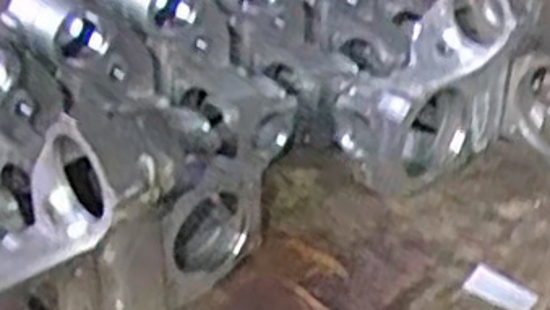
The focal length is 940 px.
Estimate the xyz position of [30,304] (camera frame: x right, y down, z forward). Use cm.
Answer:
(-27.9, 17.0, 109.2)

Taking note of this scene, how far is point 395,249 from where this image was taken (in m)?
1.290

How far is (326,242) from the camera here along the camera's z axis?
1.308 m

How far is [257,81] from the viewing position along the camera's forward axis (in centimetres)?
143.9

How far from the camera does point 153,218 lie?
3.544 ft

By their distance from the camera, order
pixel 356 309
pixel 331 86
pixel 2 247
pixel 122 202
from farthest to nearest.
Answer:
pixel 331 86
pixel 356 309
pixel 2 247
pixel 122 202

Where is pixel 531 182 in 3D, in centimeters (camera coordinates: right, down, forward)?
(40.9, 4.4, 148.8)

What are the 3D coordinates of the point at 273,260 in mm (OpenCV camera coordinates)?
(-2, 143, 1283)

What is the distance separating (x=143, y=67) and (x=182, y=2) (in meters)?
0.118

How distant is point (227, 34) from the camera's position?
1466 mm

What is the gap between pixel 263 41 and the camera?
1.520 meters

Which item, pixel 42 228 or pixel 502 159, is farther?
pixel 502 159

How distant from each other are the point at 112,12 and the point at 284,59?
335mm

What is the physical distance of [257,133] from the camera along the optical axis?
139.5 centimetres

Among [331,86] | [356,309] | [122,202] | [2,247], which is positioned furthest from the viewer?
[331,86]

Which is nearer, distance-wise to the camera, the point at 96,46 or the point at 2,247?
the point at 2,247

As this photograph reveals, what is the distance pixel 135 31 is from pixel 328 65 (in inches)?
15.66

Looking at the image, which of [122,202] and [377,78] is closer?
[122,202]

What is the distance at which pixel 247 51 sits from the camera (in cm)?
149.7

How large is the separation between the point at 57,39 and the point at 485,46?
654 mm

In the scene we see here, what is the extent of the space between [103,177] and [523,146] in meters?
0.808

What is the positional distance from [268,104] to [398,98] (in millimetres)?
193

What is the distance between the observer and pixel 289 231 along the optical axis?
1.332 meters
